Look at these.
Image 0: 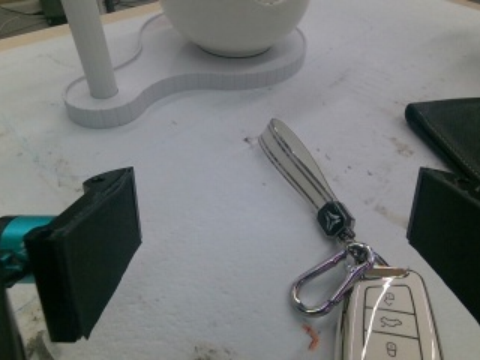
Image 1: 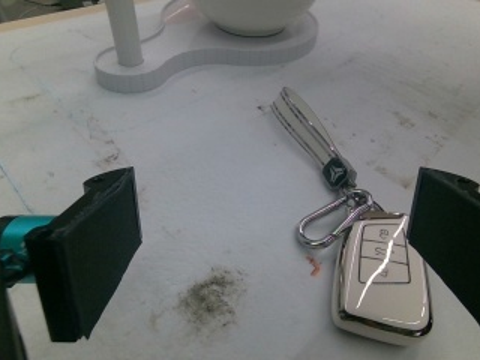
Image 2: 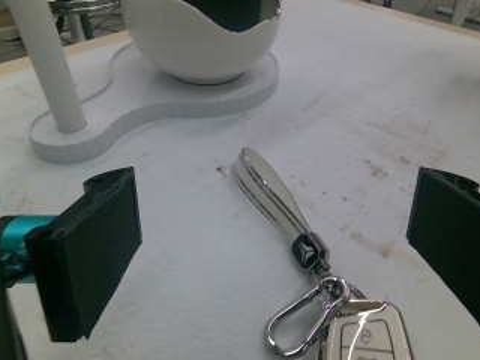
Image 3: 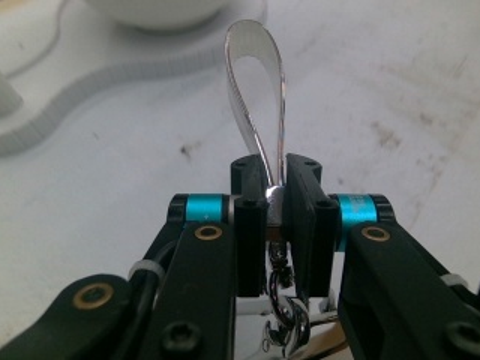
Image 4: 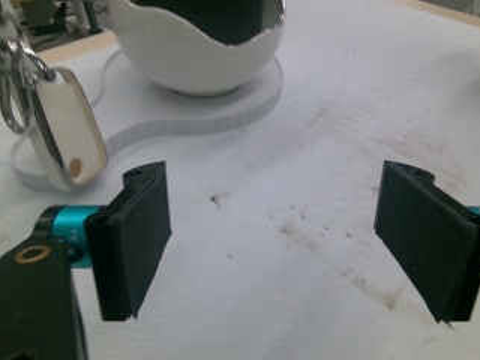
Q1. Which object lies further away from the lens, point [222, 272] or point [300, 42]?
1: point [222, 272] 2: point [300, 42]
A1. 2

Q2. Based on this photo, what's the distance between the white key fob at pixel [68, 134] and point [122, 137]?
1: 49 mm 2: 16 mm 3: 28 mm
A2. 1

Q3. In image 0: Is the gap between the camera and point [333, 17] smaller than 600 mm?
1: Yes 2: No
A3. 1

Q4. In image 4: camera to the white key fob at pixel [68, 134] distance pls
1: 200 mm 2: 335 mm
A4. 1

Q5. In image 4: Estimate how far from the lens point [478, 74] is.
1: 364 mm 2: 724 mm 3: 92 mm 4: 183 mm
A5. 1

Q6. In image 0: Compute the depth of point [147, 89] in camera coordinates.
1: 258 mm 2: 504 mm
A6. 1

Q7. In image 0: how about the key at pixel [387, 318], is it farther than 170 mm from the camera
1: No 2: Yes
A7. 1

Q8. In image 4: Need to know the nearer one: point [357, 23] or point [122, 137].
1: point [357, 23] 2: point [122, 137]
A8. 2

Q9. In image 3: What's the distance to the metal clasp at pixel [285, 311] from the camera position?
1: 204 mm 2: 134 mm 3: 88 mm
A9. 3

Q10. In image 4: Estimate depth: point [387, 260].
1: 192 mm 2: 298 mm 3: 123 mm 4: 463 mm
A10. 1

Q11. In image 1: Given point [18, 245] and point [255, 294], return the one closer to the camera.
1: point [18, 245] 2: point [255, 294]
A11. 1

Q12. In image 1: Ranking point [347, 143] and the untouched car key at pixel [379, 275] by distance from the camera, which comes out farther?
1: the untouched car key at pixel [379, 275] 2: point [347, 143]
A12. 2

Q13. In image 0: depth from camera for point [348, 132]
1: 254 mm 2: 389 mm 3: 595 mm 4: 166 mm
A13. 1

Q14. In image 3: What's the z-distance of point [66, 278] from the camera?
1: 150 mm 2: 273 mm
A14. 1

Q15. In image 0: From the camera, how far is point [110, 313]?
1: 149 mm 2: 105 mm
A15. 1

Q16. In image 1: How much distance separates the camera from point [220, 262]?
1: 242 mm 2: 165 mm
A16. 2

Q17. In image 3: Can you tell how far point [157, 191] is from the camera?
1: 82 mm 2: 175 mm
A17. 2

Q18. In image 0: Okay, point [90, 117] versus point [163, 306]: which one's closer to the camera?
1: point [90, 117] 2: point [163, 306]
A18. 2

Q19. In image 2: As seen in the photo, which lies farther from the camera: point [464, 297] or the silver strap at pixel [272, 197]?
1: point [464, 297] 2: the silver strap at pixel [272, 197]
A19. 2

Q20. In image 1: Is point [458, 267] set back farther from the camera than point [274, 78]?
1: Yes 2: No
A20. 2

